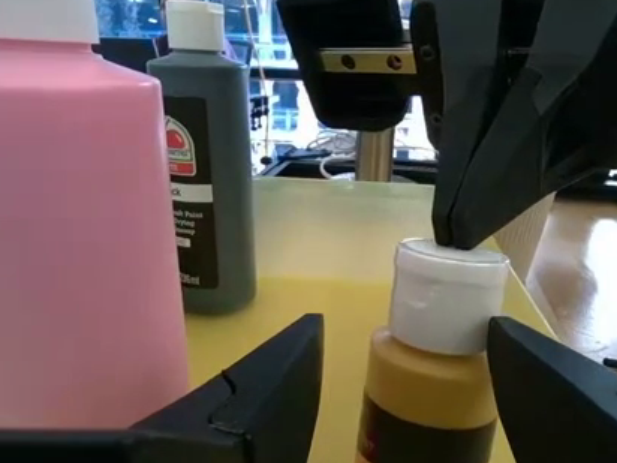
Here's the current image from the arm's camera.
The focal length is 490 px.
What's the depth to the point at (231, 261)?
The camera is 27.8 centimeters from the point at (231, 261).
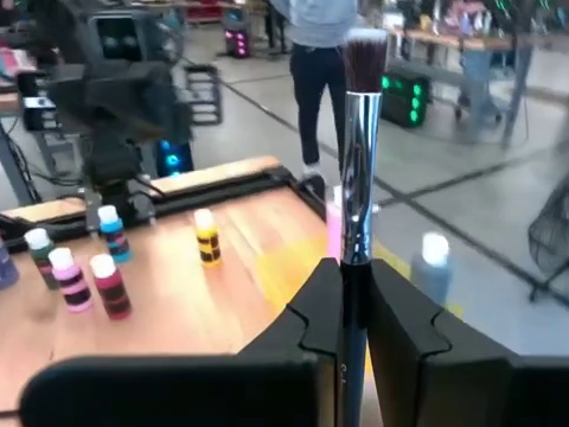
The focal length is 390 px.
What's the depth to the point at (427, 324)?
The camera is 6.6 centimeters from the point at (427, 324).
